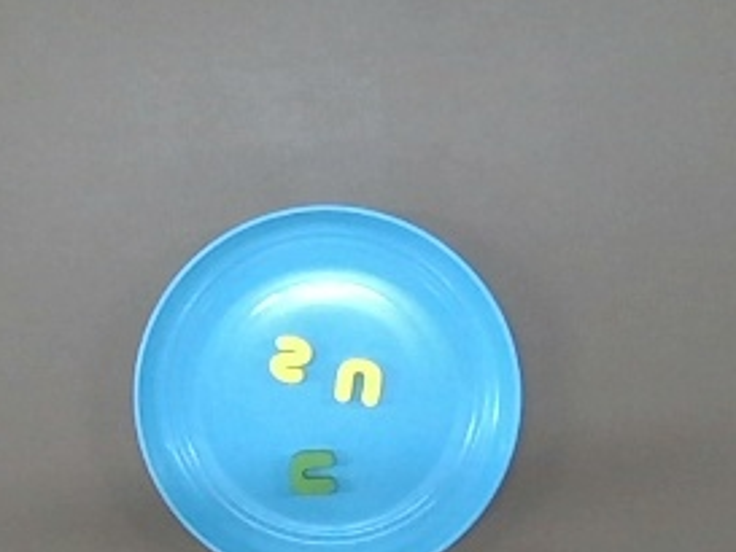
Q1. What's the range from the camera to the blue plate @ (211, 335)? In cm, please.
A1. 54.5cm

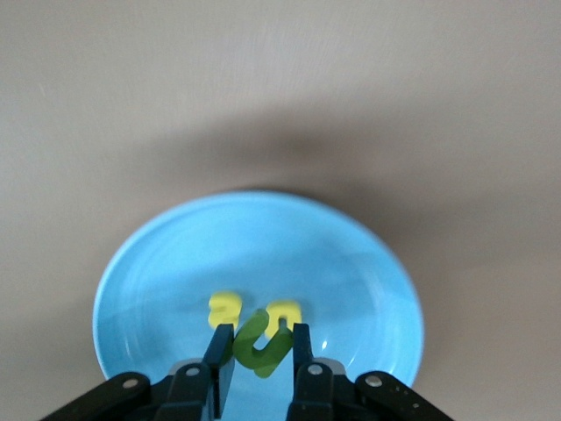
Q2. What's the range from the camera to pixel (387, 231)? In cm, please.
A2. 20.5cm

